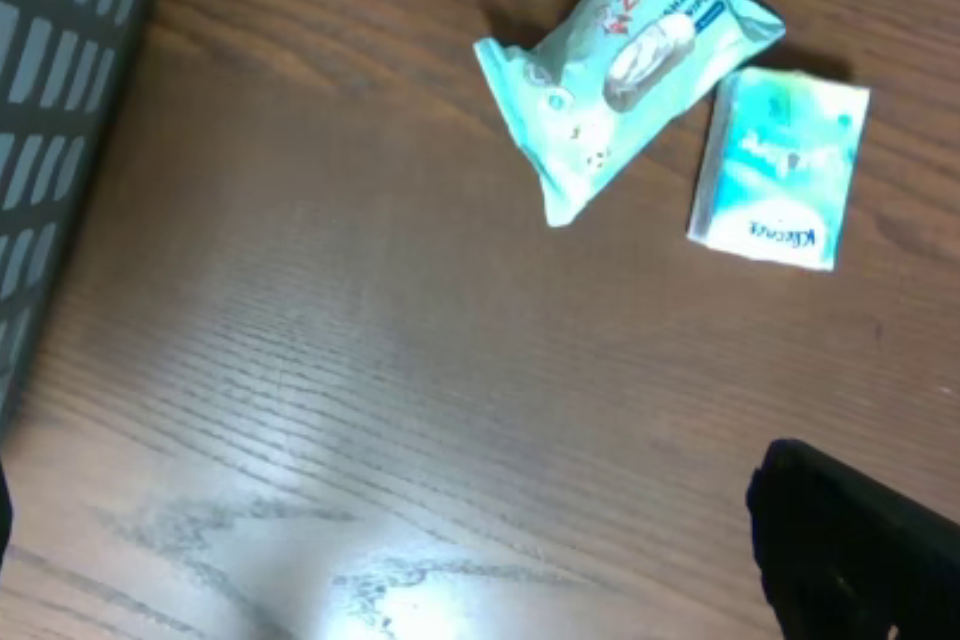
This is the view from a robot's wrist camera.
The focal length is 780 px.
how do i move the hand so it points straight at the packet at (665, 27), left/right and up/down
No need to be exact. Right by 11 centimetres; up by 1 centimetre.
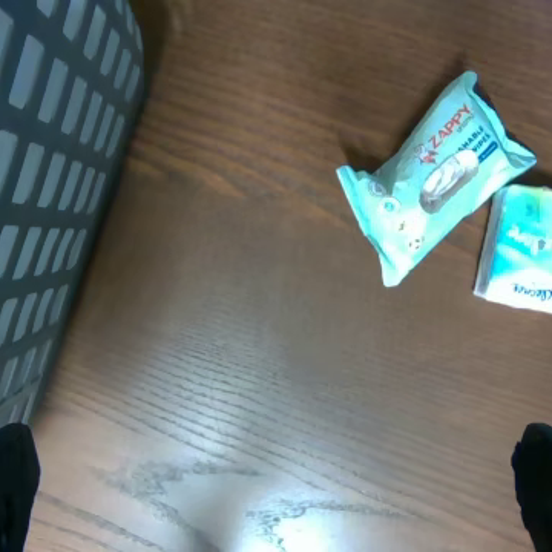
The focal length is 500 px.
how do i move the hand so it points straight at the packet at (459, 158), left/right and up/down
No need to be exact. Right by 11 centimetres; up by 1 centimetre.
